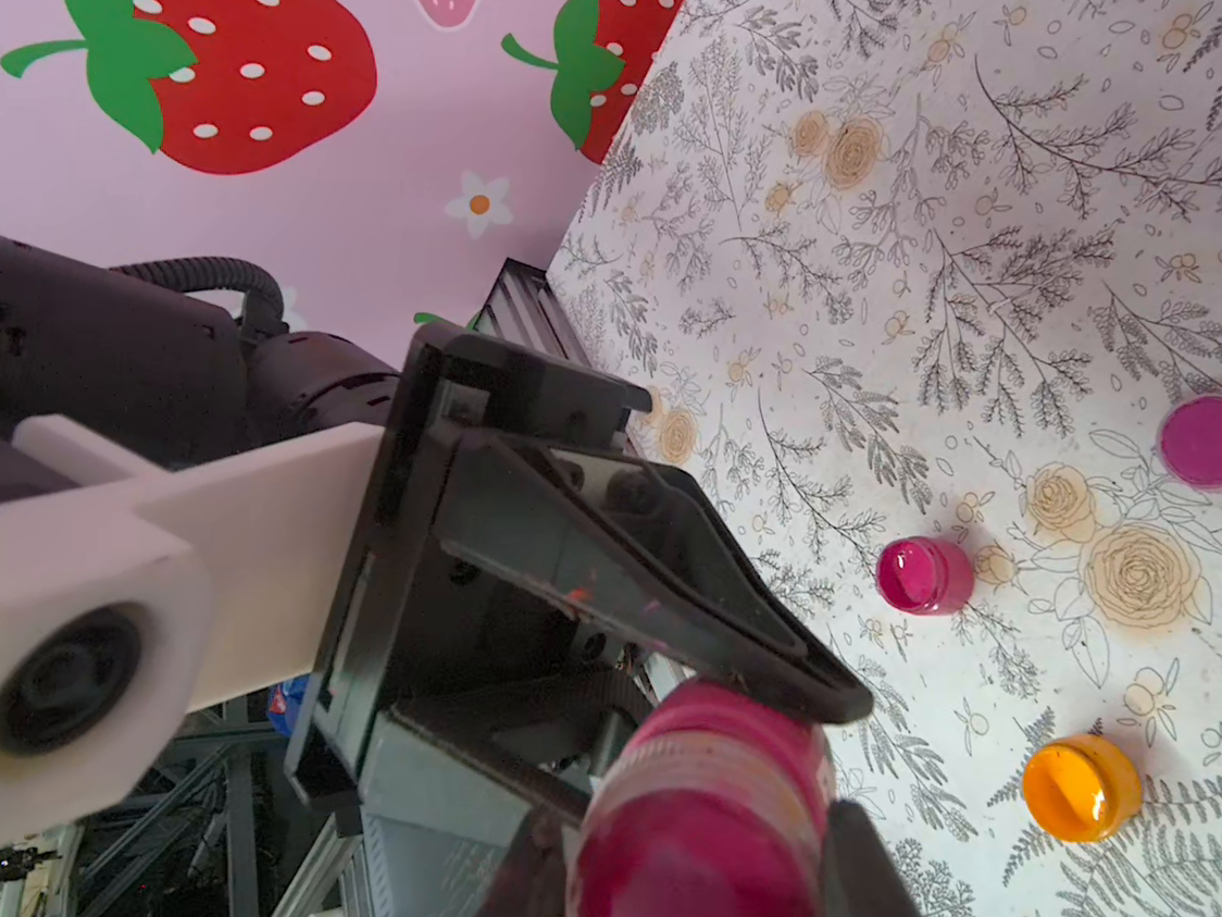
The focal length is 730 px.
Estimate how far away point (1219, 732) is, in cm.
25.9
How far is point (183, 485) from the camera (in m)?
0.099
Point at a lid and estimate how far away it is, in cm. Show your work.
Location: (1212, 443)
Opposite edges: (1212, 394), (1212, 488)
Size in pixels = 488 − 394 = 94 px
Actual size ≈ 3.2 cm
Distance = focal length × actual size / size in pixels = 730 × 3.2 / 94 = 24.9 cm
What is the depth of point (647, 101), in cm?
58.9
